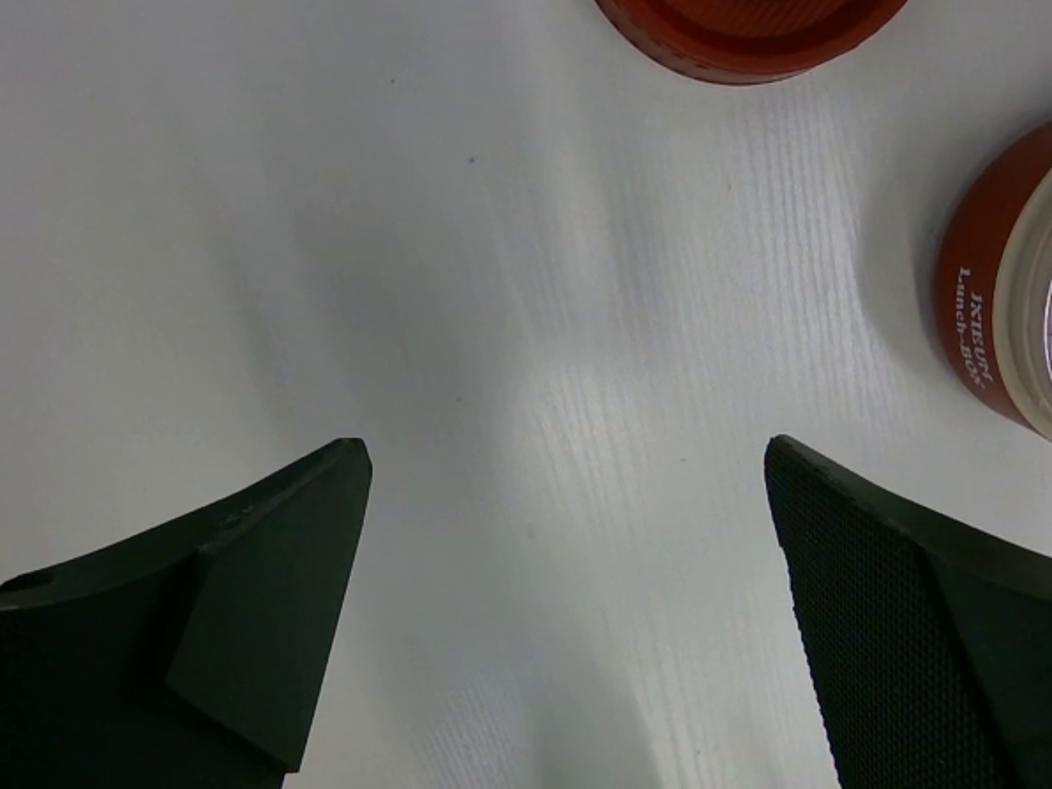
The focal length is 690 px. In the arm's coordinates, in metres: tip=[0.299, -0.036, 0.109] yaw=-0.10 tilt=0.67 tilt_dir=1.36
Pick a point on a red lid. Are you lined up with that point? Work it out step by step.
Red lid: at (742, 11)
Where the gripper would land if it went straight down: (540, 366)
Gap right in the picture ≈ 0.061 m
Gap up in the picture ≈ 0.111 m
Picture right, in the arm's axes = (cos(yaw), sin(yaw)) = (cos(-0.10), sin(-0.10)) = (0.995, -0.100)
Picture up, in the arm's axes = (-sin(yaw), cos(yaw)) = (0.100, 0.995)
Move = gap right · picture right + gap up · picture up = 0.061 · (0.995, -0.100) + 0.111 · (0.100, 0.995) = (0.072, 0.104) m
New position = tip + move = (0.299, -0.036) + (0.072, 0.104) = (0.371, 0.068) m
Length of the move = √(0.072² + 0.104²) = 0.126 m
Lined up (within 0.02 m)? 0.126 ≥ 0.02, so no
